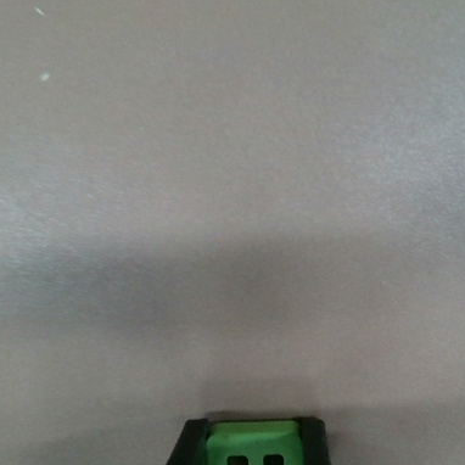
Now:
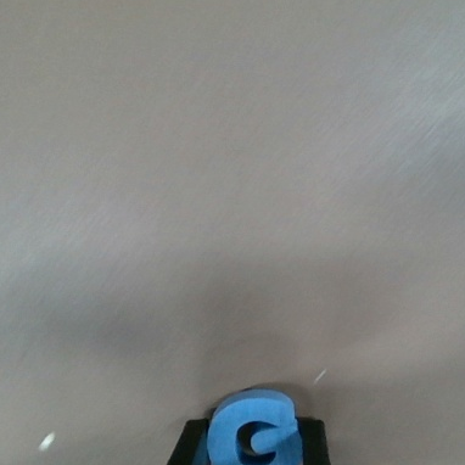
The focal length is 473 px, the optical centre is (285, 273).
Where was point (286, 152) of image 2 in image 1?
[141, 309]
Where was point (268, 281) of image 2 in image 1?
[109, 421]
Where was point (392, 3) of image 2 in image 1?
[257, 192]
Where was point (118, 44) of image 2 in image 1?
[2, 180]
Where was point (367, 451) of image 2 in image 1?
out of view
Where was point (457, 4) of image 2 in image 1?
[316, 204]
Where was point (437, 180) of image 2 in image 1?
[275, 361]
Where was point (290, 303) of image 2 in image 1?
[126, 445]
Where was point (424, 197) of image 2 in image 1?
[261, 374]
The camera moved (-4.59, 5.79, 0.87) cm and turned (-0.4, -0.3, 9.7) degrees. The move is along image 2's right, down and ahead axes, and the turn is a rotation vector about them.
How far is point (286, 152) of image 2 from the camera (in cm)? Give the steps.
In image 1: (141, 309)
Lens distortion: small
Corrected for the turn = (141, 309) rotated by (0.4, 0.3, -9.7) degrees = (152, 329)
Parallax in y = 329 - 152 = 177 px
Pixels from centre = 329 - 273 = 56 px
Depth = (focal length × move down - pixels from centre × move ahead) / parallax = (473 × 5.79 - 56 × 0.87) / 177 = (2738.67 - 48.72) / 177 = 2689.95 / 177 = 15.2 cm
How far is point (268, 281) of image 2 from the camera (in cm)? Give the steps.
In image 1: (109, 421)
Lens distortion: small
Corrected for the turn = (109, 421) rotated by (0.4, 0.3, -9.7) degrees = (139, 444)
Parallax in y = 444 - 281 = 163 px
Pixels from centre = 444 - 273 = 171 px
Depth = (focal length × move down - pixels from centre × move ahead) / parallax = (473 × 5.79 - 171 × 0.87) / 163 = (2738.67 - 148.77) / 163 = 2589.9 / 163 = 15.9 cm
